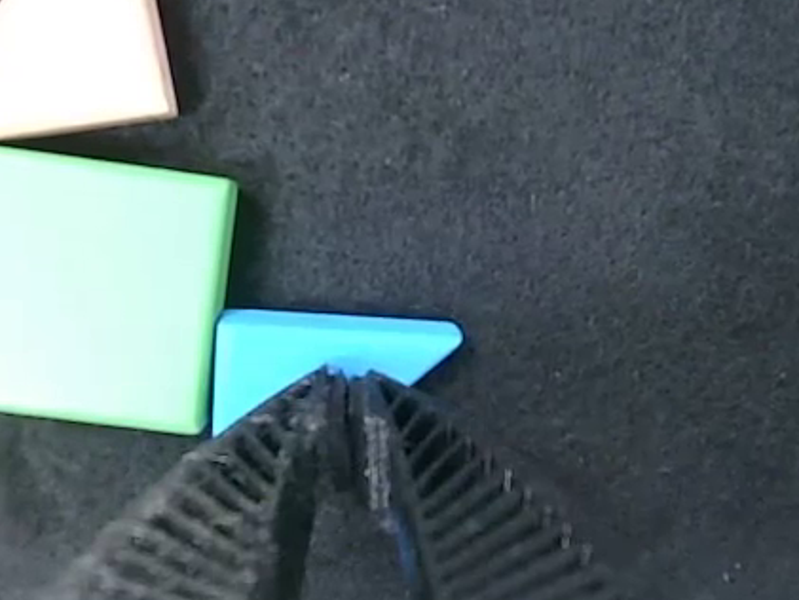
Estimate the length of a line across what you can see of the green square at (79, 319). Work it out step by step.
Real span ≈ 3.6 cm
Edge pixels: (67, 418), (100, 162)
Apparent span = √((100 − 67)² + (418 − 162)²) = 258 px
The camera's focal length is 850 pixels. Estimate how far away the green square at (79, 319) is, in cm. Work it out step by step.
Depth = focal length × real span ÷ apparent span = 850 × 3.6 ÷ 258 = 11.9 cm
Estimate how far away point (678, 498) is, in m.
0.137
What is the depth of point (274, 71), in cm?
12.7
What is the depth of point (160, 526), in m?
0.096
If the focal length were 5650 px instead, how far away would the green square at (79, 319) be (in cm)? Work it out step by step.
Depth = focal length × real span ÷ apparent span = 5650 × 3.6 ÷ 258 = 78.8 cm
